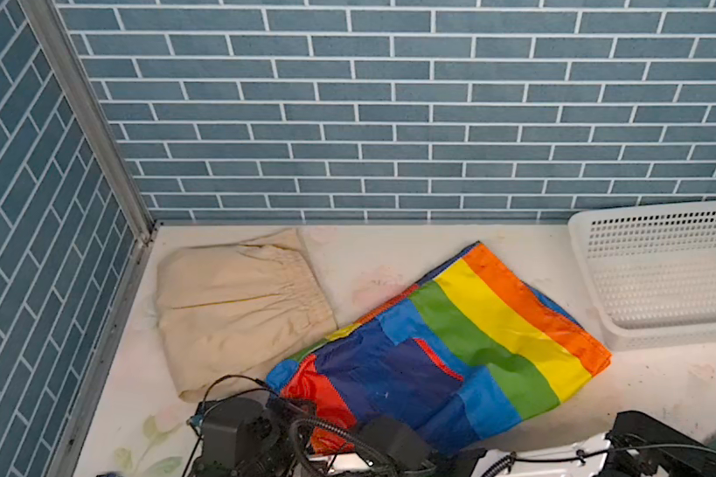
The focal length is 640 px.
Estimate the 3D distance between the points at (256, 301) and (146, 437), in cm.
26.5
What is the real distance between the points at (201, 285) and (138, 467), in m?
0.323
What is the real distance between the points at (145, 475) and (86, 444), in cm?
11.0
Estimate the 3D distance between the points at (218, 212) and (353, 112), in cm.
37.2
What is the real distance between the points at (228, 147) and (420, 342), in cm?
48.7
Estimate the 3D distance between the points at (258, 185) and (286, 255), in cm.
18.0
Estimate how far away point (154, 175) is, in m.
1.190
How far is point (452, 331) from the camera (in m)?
1.073
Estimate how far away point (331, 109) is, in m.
1.085
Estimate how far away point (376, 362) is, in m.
1.006
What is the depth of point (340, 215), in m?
1.272
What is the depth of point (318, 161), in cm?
116.0
